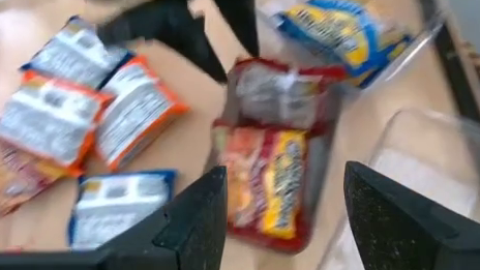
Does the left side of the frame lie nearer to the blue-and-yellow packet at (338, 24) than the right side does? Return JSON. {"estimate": "no"}
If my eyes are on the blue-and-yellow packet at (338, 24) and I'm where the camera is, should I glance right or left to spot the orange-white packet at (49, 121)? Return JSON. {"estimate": "left"}
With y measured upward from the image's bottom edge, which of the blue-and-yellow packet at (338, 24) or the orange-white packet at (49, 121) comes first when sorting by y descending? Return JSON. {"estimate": "the blue-and-yellow packet"}
